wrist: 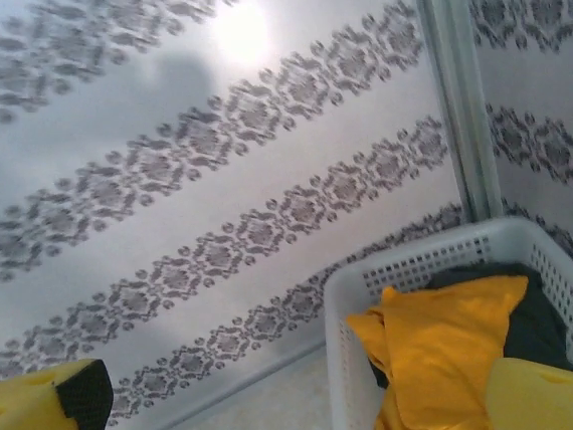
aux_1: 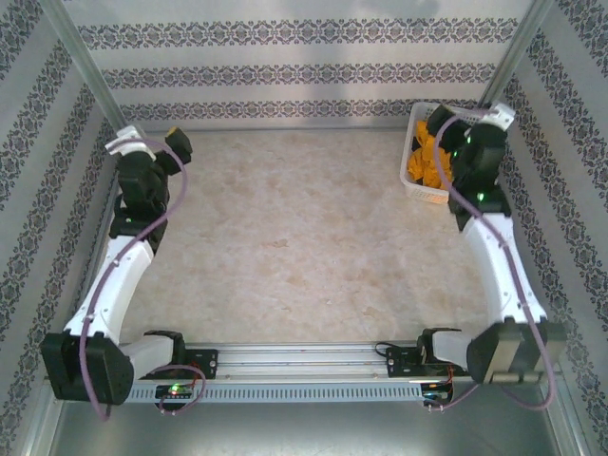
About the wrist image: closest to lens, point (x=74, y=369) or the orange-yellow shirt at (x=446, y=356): point (x=74, y=369)
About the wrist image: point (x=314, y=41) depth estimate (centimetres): 41.3
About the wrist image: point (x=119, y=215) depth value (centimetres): 44.6
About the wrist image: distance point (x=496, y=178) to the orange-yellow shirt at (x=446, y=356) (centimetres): 24.1
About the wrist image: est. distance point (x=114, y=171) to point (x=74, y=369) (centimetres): 37.6
